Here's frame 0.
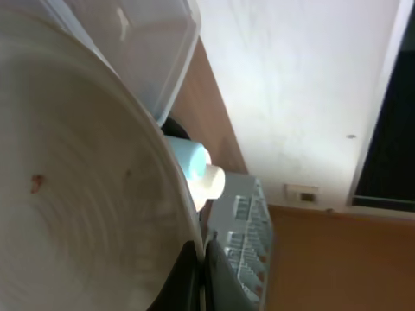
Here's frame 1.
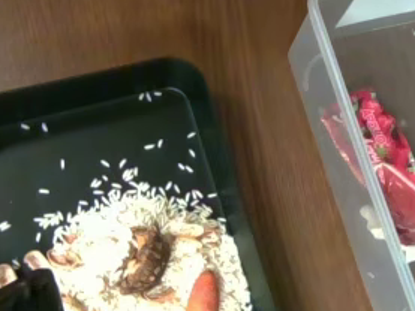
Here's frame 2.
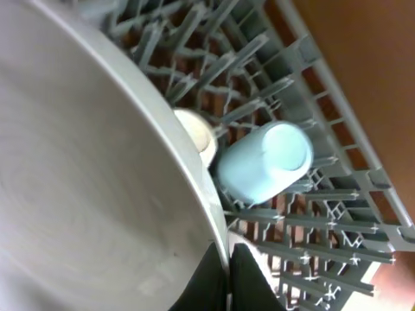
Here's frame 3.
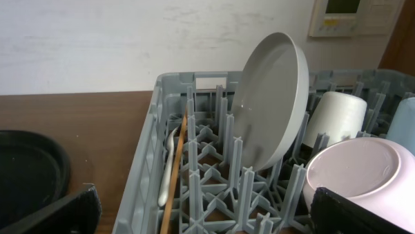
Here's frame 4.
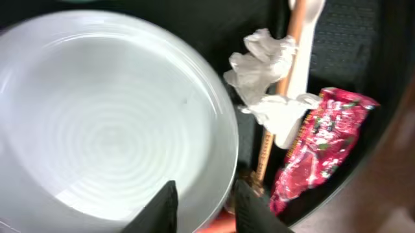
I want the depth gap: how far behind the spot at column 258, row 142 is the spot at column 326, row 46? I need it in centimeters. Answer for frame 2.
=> Something like 17.8cm.
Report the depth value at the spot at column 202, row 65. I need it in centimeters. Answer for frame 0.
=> Approximately 61.4cm.
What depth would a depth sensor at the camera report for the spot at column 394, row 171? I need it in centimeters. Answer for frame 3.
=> Its depth is about 18.9cm.
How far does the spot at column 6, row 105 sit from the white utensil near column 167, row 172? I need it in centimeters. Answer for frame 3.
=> It's about 50.6cm.
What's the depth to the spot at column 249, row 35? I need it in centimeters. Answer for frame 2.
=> I'd say 37.7cm.
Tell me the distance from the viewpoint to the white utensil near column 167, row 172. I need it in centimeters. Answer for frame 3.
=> The depth is 29.7cm.
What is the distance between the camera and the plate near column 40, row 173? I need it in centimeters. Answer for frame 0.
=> The depth is 13.2cm.
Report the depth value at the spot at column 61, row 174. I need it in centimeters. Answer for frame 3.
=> About 33.0cm from the camera.
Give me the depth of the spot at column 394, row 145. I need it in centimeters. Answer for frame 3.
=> Estimated at 20.9cm.
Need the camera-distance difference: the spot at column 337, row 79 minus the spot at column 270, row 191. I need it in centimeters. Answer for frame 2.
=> The gap is 17.4cm.
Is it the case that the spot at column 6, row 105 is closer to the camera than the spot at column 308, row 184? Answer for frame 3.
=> No
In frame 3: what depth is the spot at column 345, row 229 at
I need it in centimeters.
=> Roughly 7.4cm.
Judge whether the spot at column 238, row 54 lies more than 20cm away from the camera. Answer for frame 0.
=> Yes
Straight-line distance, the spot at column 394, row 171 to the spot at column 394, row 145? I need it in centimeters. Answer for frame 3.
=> My estimate is 3.3cm.
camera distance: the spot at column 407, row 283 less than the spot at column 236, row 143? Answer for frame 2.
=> No
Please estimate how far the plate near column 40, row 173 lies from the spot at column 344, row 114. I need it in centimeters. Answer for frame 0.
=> It comes to 71.4cm.
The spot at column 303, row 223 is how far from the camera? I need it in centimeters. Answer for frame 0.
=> The camera is 123.6cm from the spot at column 303, row 223.
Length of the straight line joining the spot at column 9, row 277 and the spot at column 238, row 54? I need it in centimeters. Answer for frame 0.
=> roughly 58.5cm
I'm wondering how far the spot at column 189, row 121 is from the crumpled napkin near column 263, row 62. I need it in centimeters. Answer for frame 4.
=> It's about 6.9cm.
